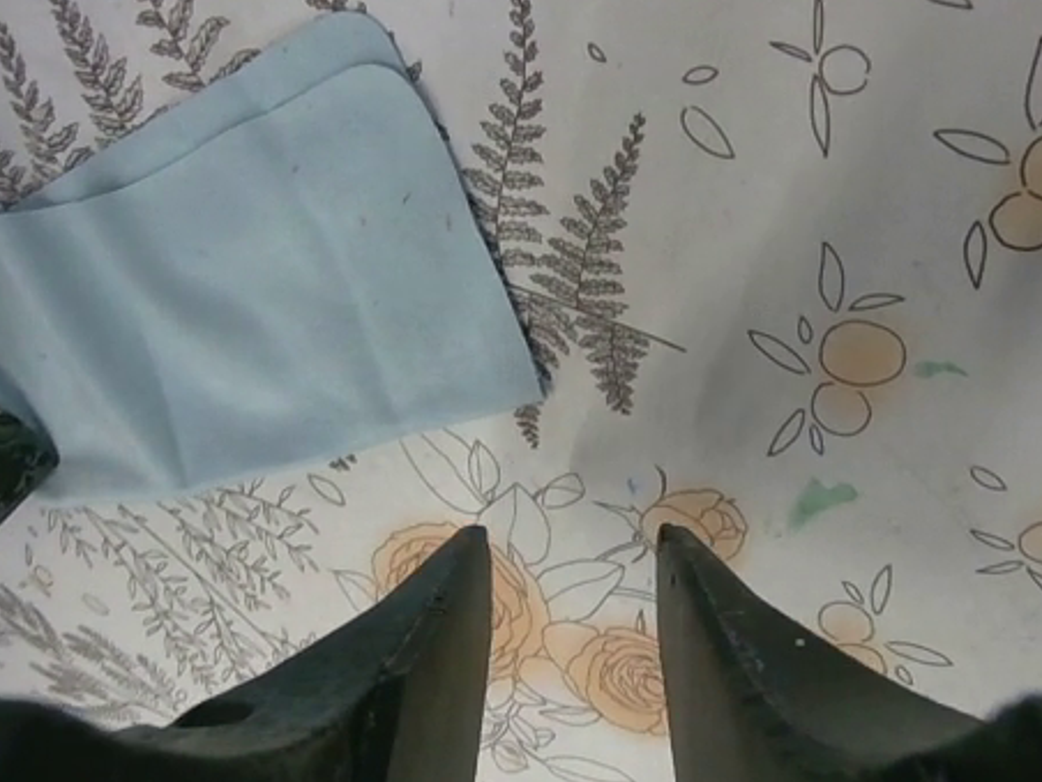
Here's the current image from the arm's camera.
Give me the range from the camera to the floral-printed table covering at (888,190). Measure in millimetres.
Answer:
I'd say 129 mm.
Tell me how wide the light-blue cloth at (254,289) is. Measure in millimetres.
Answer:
About 69 mm across.
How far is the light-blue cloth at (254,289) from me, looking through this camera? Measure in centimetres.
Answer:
That's 17.2 cm.
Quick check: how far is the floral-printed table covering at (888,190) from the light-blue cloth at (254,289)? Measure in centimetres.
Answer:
~11.5 cm
